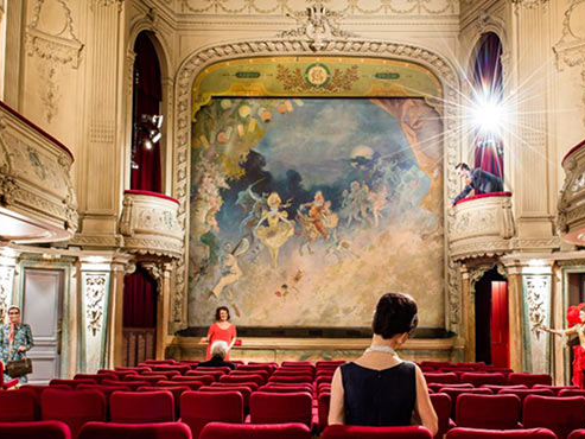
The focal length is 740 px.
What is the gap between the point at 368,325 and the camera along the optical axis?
15949 millimetres

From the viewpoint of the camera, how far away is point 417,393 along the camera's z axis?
2.86 m

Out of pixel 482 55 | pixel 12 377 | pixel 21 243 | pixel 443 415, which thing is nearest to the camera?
pixel 443 415

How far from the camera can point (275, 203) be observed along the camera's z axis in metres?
16.6

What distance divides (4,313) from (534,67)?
9.80 m

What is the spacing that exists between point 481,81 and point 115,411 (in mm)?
13028

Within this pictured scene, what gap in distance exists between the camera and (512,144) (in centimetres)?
1350

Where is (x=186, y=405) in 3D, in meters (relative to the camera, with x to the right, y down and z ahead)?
(-0.69, 1.21, 4.81)

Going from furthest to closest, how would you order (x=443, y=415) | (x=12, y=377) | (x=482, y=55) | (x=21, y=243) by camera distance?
(x=482, y=55), (x=21, y=243), (x=12, y=377), (x=443, y=415)

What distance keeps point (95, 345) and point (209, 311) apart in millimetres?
3957

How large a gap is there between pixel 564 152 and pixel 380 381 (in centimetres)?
1081

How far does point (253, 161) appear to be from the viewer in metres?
16.8

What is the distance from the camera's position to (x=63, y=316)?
12.6m

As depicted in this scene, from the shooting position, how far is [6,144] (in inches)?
309

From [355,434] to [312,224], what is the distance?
13.8m

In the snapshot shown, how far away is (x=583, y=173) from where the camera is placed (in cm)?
898

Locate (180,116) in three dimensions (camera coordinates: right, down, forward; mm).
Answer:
(-2500, -2303, 16596)

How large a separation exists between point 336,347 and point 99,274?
534 centimetres

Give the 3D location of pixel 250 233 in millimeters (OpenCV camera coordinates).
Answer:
(-923, 305, 16458)

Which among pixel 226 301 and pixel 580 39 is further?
pixel 226 301

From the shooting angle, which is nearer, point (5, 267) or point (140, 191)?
point (5, 267)

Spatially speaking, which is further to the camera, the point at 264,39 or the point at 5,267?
the point at 264,39

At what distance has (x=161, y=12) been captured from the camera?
1607cm
